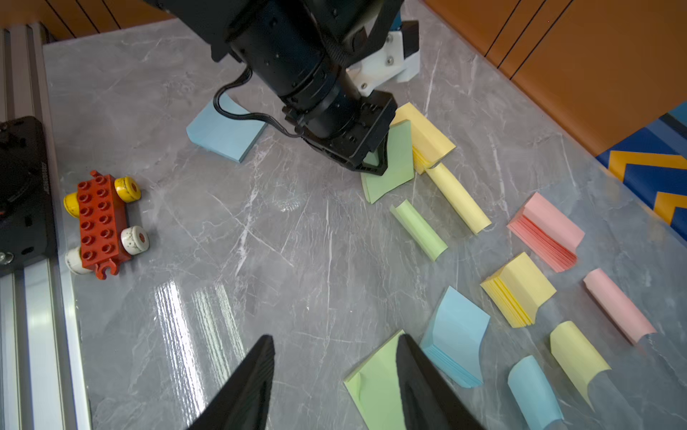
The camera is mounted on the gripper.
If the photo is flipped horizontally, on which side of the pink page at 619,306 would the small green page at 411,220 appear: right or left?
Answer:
Right.
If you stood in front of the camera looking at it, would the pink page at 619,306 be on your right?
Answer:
No.
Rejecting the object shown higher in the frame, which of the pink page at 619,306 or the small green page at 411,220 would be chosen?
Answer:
The pink page.
